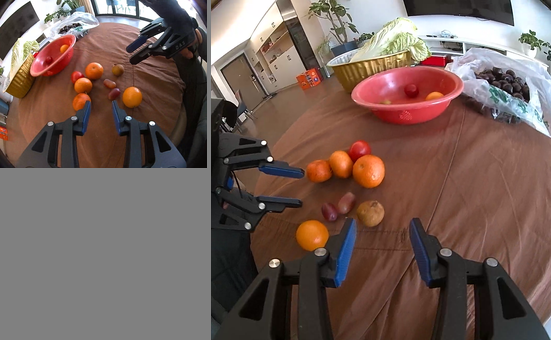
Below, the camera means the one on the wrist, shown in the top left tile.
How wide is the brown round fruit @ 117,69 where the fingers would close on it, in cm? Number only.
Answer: 2.7
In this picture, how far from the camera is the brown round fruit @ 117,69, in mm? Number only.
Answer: 161
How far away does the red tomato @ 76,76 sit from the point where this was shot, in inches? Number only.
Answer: 6.7
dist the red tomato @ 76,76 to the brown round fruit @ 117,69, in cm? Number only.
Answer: 8.9
